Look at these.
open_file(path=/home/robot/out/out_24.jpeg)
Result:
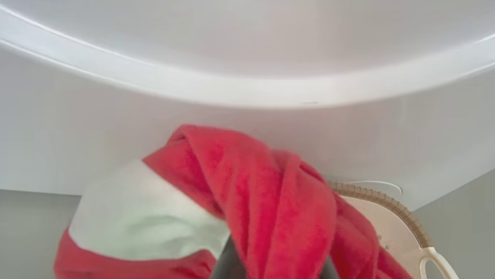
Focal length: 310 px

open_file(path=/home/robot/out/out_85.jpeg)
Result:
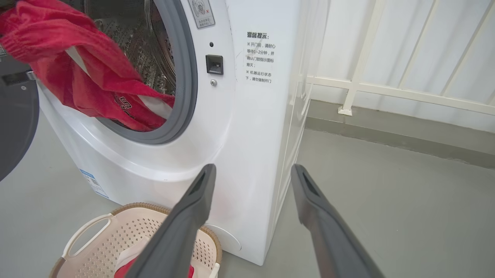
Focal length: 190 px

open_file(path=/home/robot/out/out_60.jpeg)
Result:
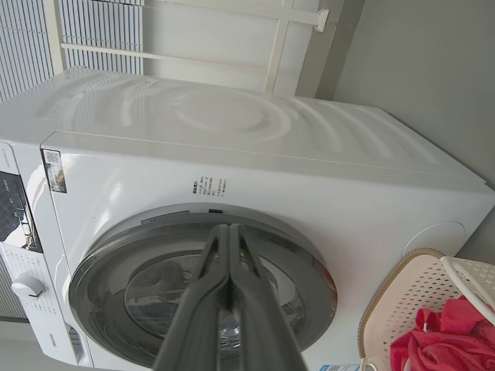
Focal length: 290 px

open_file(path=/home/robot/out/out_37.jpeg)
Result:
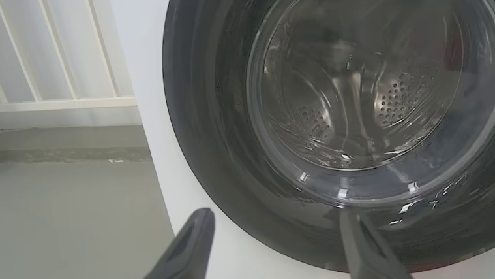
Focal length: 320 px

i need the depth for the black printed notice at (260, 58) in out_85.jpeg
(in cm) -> The depth of the black printed notice at (260, 58) in out_85.jpeg is 18.6cm.
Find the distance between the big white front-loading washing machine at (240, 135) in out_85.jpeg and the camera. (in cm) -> Seen from the camera, the big white front-loading washing machine at (240, 135) in out_85.jpeg lies at a depth of 24.6cm.
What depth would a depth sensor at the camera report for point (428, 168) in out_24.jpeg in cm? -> The distance between the camera and point (428, 168) in out_24.jpeg comes out to 29.4cm.
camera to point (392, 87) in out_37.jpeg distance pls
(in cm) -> The camera sees point (392, 87) in out_37.jpeg at a depth of 39.7cm.
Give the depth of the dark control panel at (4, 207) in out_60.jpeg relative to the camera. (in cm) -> Looking through the camera, the dark control panel at (4, 207) in out_60.jpeg is about 41.8cm away.
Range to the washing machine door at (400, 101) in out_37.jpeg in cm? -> The washing machine door at (400, 101) in out_37.jpeg is at a depth of 40.2cm.
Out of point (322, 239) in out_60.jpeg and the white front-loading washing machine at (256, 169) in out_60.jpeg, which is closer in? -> Of point (322, 239) in out_60.jpeg and the white front-loading washing machine at (256, 169) in out_60.jpeg, the shallower in depth is the white front-loading washing machine at (256, 169) in out_60.jpeg.
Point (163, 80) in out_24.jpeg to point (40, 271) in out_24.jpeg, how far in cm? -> Between point (163, 80) in out_24.jpeg and point (40, 271) in out_24.jpeg, the distance is 27.5cm.
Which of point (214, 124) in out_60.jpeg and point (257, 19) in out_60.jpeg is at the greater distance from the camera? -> Looking at point (214, 124) in out_60.jpeg and point (257, 19) in out_60.jpeg, the one further back is point (257, 19) in out_60.jpeg.
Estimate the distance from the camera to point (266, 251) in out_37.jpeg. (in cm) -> Relative to the camera, point (266, 251) in out_37.jpeg sits at a depth of 51.2cm.
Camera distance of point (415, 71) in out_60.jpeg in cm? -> Looking through the camera, point (415, 71) in out_60.jpeg is about 69.8cm away.
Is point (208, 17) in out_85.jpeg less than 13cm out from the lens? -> No.
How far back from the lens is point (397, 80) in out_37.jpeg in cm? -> The image puts point (397, 80) in out_37.jpeg at a depth of 39.1cm.
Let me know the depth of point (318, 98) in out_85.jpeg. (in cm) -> Point (318, 98) in out_85.jpeg is at a depth of 105.1cm.
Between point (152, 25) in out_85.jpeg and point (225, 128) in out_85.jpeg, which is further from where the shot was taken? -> Of point (225, 128) in out_85.jpeg and point (152, 25) in out_85.jpeg, the camera is farther from point (152, 25) in out_85.jpeg.
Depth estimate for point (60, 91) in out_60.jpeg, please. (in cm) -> Point (60, 91) in out_60.jpeg has a depth from the camera of 55.3cm.
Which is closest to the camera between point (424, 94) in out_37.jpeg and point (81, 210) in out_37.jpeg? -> For point (424, 94) in out_37.jpeg versus point (81, 210) in out_37.jpeg, closer to the camera is point (424, 94) in out_37.jpeg.
